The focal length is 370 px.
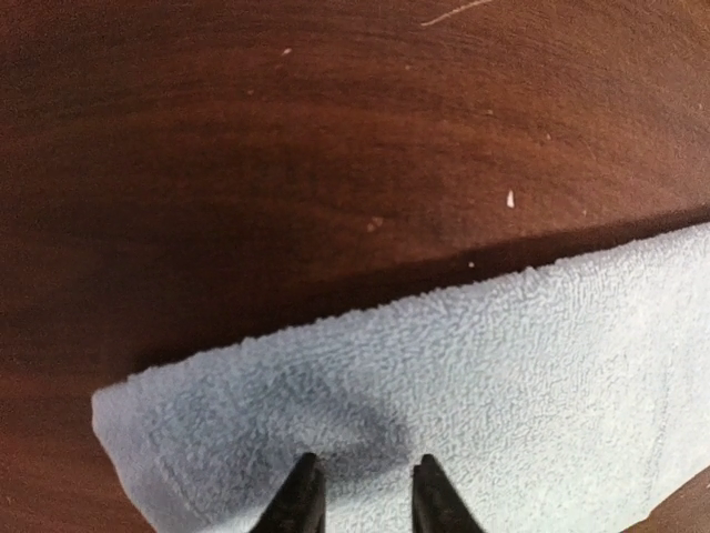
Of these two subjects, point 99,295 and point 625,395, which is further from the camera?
point 625,395

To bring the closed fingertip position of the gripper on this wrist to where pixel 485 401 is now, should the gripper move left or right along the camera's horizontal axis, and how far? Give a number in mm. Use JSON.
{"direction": "right", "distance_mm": 33}

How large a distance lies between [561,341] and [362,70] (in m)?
0.09

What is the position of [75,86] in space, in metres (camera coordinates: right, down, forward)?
(-0.079, -0.052, 0.072)

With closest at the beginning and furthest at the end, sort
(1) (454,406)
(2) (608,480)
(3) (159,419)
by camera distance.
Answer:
(3) (159,419) → (1) (454,406) → (2) (608,480)

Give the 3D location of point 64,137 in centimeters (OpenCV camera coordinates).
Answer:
(-8.1, -3.8, 7.4)

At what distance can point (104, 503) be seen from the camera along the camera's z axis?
0.302 feet

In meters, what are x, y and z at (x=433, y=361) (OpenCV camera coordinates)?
(0.017, 0.021, 0.092)

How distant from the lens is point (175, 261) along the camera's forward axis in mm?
85

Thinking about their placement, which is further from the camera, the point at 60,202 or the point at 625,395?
the point at 625,395

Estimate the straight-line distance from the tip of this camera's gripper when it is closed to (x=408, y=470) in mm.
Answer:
13

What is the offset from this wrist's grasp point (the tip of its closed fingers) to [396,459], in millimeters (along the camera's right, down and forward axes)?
(8, -2, 2)

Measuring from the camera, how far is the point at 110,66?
0.07 m

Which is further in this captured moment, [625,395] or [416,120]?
[625,395]

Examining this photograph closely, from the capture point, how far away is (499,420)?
0.328 ft

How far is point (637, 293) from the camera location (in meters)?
0.10

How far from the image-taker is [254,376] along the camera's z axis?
0.271ft

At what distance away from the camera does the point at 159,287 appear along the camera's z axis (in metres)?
0.09

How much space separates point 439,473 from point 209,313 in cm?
6.9

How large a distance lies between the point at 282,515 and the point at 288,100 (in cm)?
9.3

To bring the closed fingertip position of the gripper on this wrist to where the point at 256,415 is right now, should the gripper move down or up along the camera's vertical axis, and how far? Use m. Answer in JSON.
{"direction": "up", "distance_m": 0.020}

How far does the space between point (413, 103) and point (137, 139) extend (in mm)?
72

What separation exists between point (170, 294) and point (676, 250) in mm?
169

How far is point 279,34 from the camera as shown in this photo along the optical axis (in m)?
0.08

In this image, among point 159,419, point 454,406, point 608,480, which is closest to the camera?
point 159,419

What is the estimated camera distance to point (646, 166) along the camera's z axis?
0.10 metres
